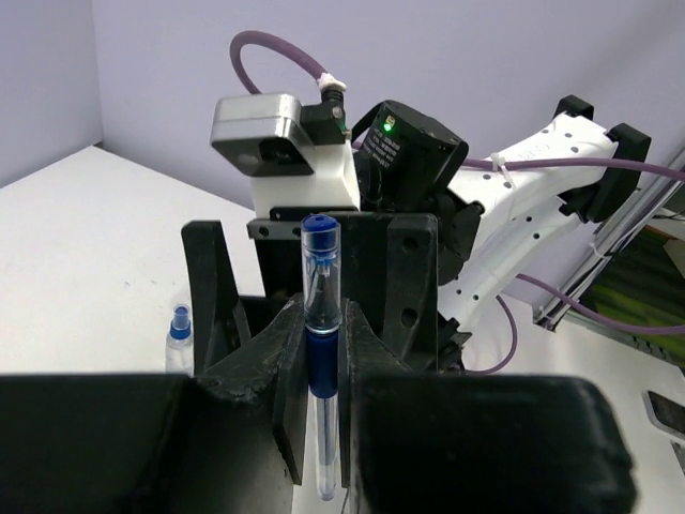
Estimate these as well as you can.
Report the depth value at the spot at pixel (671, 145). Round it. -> ~63 centimeters
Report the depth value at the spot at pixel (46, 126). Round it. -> ~75 centimeters
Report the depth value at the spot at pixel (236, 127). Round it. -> ~19 centimeters
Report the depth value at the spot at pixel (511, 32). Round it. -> ~60 centimeters
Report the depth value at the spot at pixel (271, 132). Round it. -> ~18 centimeters
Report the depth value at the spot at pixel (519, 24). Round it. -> ~59 centimeters
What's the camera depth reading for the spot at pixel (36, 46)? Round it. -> ~68 centimeters
